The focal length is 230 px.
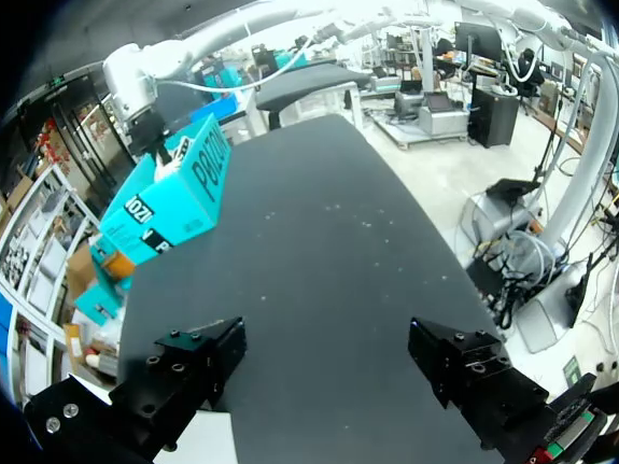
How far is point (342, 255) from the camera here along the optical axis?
0.338 m

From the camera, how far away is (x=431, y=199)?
131.5 centimetres

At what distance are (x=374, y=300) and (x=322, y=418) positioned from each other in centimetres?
16.5

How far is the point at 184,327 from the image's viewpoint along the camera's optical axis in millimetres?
324

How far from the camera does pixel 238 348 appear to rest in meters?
0.096

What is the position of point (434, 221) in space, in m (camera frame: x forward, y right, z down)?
(1.199, 0.731, -0.071)

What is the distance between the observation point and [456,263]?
0.276 m

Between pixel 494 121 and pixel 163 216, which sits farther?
pixel 494 121

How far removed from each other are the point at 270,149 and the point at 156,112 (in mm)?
358

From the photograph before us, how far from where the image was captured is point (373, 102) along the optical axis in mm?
2626

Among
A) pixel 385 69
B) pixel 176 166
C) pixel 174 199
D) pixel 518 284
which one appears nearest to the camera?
pixel 174 199

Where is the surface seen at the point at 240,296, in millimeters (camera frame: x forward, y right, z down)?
(338, -110, 100)

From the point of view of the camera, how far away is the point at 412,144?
176.6 centimetres

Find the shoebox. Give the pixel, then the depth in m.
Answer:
(176, 206), 0.402 m

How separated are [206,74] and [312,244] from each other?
1.925 metres

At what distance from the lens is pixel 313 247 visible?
363mm

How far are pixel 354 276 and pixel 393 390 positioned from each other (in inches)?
6.45

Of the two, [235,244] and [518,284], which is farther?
[518,284]
